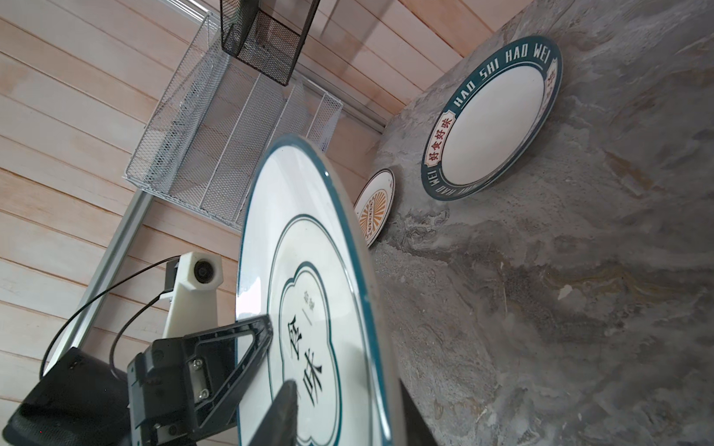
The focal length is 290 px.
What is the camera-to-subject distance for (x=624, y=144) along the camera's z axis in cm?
23.9

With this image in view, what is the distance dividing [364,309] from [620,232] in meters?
0.239

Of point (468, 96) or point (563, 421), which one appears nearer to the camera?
point (563, 421)

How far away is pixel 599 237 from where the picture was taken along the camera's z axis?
0.227 m

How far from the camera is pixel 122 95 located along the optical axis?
1.909 feet

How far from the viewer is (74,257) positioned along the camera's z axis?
0.528 meters

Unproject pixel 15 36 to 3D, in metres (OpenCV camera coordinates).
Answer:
(-0.651, -0.335, 0.520)

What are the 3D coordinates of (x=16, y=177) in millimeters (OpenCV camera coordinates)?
(-635, -80, 505)

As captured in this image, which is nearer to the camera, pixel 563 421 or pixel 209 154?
pixel 563 421

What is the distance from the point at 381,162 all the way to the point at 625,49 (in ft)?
1.498

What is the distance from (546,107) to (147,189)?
633 millimetres

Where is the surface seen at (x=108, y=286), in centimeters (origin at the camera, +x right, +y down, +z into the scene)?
(-47.3, 11.4, 52.4)

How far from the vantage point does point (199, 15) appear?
0.634 metres

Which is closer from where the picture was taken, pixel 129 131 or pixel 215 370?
pixel 215 370

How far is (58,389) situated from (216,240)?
436mm

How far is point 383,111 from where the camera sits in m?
0.772

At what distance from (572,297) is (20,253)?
82.6 centimetres

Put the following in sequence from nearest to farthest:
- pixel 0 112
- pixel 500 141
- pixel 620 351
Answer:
pixel 620 351 < pixel 500 141 < pixel 0 112

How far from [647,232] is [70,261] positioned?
2.659ft

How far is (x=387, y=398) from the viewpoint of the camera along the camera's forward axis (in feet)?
0.190

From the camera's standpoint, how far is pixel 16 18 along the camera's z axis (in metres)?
0.523

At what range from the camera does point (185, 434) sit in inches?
7.38

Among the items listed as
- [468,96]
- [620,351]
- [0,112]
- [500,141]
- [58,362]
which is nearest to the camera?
[620,351]
